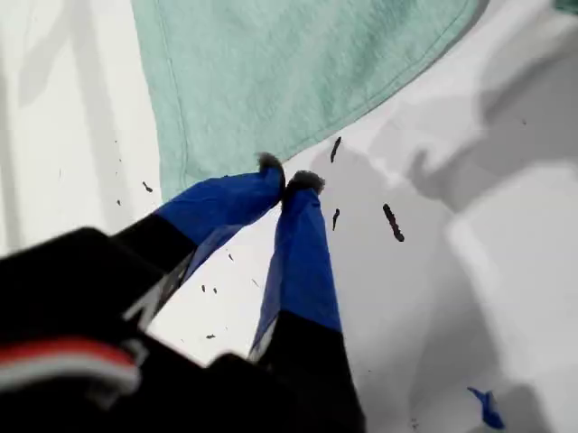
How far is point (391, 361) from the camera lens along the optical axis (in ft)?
0.61

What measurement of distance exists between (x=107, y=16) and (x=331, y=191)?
0.18m

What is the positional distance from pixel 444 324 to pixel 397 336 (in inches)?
0.81

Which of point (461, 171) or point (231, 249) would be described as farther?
point (231, 249)

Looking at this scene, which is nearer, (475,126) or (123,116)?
(475,126)

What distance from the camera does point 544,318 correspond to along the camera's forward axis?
15.0 centimetres

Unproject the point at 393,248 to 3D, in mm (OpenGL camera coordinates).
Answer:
(43, -13, -177)

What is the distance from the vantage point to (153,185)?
25.9cm

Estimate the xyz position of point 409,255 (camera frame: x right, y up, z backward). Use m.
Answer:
(0.048, -0.015, -0.174)

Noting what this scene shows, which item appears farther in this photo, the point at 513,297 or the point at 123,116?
the point at 123,116

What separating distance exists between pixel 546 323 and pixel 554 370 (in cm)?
1.6

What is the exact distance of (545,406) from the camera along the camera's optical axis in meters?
0.15

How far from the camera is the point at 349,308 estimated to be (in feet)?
0.63

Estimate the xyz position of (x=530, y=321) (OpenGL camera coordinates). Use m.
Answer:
(0.084, -0.036, -0.153)

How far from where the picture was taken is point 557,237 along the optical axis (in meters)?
0.14

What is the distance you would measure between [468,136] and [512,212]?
30mm

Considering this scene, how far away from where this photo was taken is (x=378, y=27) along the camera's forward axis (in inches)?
6.53

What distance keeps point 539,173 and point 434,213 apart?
36mm

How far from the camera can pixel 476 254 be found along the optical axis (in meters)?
0.16

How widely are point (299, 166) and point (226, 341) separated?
0.347ft

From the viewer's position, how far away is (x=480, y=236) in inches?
6.22
